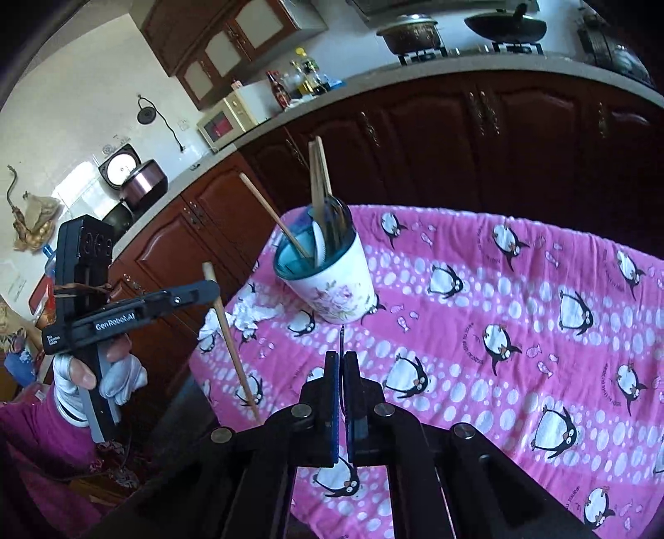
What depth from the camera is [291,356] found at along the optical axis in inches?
14.48

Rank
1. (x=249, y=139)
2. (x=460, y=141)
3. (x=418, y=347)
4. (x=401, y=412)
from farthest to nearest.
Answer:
(x=249, y=139), (x=460, y=141), (x=418, y=347), (x=401, y=412)

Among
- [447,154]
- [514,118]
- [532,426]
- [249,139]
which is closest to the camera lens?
[532,426]

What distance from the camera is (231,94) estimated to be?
1.053 metres

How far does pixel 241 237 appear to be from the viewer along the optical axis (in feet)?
4.314

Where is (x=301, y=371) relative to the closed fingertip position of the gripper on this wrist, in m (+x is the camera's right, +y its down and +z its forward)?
(-0.048, 0.070, 0.213)

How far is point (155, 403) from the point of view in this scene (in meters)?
1.026

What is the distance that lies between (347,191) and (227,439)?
1.174 meters

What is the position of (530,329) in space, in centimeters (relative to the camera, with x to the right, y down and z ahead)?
(22.9, 4.1, 23.3)

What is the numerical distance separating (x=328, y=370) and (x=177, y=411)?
4.765 ft

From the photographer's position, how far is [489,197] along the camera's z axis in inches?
30.38

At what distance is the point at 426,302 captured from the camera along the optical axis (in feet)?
1.084

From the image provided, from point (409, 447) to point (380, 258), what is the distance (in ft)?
1.222

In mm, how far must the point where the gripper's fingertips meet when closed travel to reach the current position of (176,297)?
146

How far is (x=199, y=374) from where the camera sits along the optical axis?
43.4 centimetres

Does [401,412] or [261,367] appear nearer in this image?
[401,412]

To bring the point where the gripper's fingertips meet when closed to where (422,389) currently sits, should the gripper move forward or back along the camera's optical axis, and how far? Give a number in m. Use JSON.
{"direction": "forward", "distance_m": 0.128}

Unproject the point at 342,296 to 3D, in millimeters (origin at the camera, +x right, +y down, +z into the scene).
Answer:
(10, 2, 324)

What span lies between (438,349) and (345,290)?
0.443 ft

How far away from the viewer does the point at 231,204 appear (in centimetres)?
122.3

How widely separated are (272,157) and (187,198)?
1.548 ft

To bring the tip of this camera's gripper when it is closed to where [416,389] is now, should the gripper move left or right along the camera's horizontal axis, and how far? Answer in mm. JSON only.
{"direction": "right", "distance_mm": 89}

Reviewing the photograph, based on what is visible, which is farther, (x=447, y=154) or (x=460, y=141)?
(x=447, y=154)

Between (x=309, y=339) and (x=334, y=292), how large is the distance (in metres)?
0.101

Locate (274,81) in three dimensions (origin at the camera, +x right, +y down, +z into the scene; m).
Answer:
(-0.330, -1.165, 1.006)

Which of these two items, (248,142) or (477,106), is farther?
(248,142)

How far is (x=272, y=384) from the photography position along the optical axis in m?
0.346
